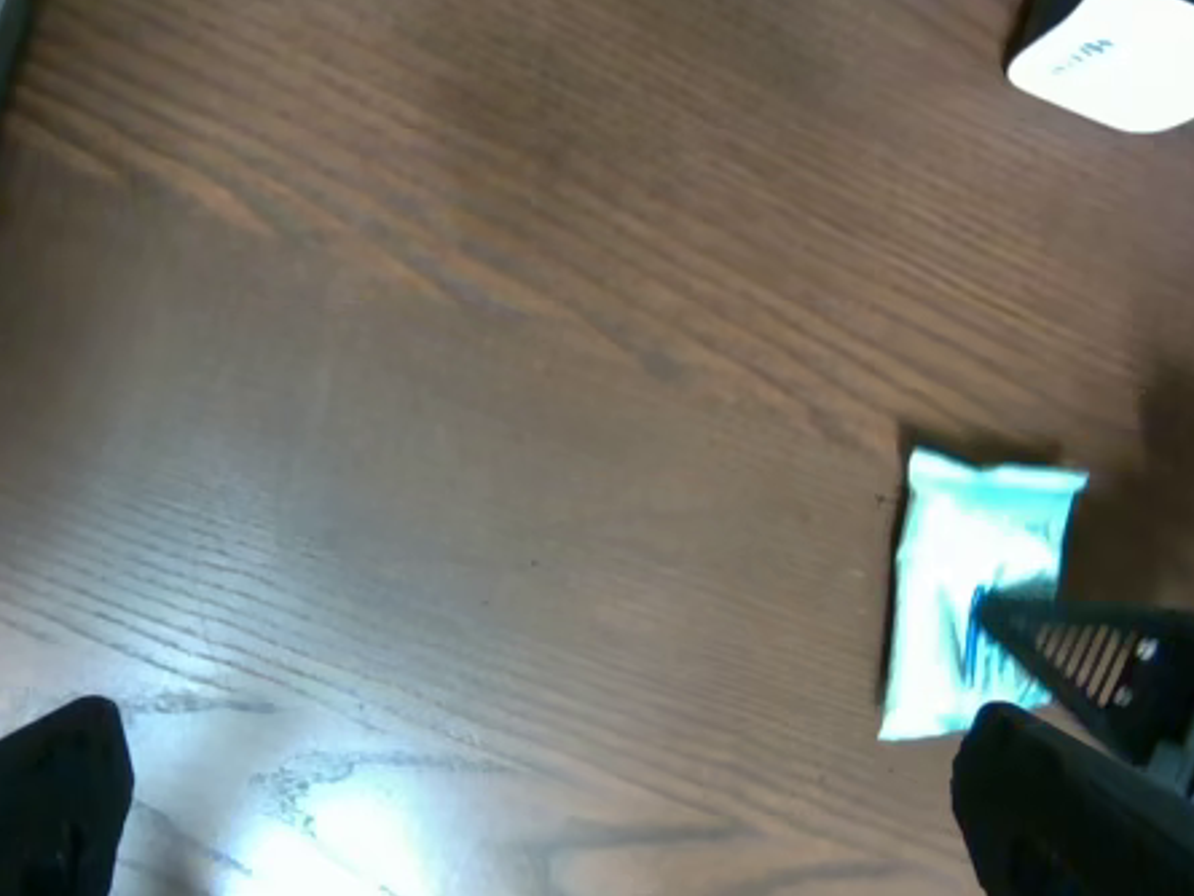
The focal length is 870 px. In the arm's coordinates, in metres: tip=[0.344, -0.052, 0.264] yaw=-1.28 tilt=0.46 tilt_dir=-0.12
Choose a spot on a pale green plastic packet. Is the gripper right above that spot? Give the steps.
Pale green plastic packet: at (988, 516)
Going straight down, the gripper lands at: (403, 495)
Gap right in the picture ≈ 0.275 m
Gap up in the picture ≈ -0.010 m
Picture right, in the arm's axes = (cos(yaw), sin(yaw)) = (cos(-1.28), sin(-1.28)) = (0.287, -0.958)
Picture up, in the arm's axes = (-sin(yaw), cos(yaw)) = (0.958, 0.287)
Move = gap right × picture right + gap up × picture up = 0.275 × (0.287, -0.958) + (-0.010) × (0.958, 0.287) = (0.069, -0.266) m
Target = tip + move = (0.344, -0.052) + (0.069, -0.266) = (0.413, -0.318) m
Distance to move = √(0.069² + (-0.266)²) = 0.275 m
Lined up (within 0.02 m)? 0.275 ≥ 0.02, so no
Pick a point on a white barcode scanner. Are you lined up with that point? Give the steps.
White barcode scanner: at (1155, 33)
Going straight down, the gripper lands at: (403, 495)
Gap right in the picture ≈ 0.297 m
Gap up in the picture ≈ 0.194 m
Picture right, in the arm's axes = (cos(yaw), sin(yaw)) = (cos(-1.28), sin(-1.28)) = (0.287, -0.958)
Picture up, in the arm's axes = (-sin(yaw), cos(yaw)) = (0.958, 0.287)
Move = gap right × picture right + gap up × picture up = 0.297 × (0.287, -0.958) + 0.194 × (0.958, 0.287) = (0.271, -0.229) m
Target = tip + move = (0.344, -0.052) + (0.271, -0.229) = (0.615, -0.281) m
Distance to move = √(0.271² + (-0.229)²) = 0.355 m
Lined up (within 0.02 m)? 0.355 ≥ 0.02, so no
